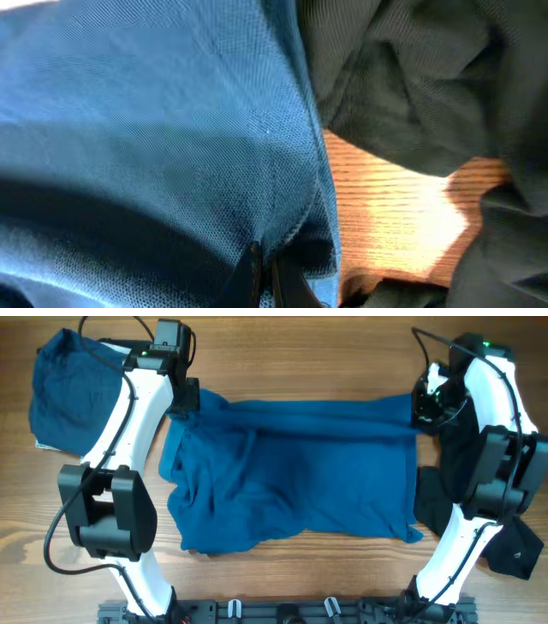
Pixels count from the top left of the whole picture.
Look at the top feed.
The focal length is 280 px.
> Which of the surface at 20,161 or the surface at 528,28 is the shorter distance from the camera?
The surface at 528,28
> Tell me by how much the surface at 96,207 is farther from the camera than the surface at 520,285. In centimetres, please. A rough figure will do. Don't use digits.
Four centimetres
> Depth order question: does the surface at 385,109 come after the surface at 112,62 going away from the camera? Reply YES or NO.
NO
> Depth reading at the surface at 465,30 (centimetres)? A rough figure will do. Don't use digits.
Seven centimetres
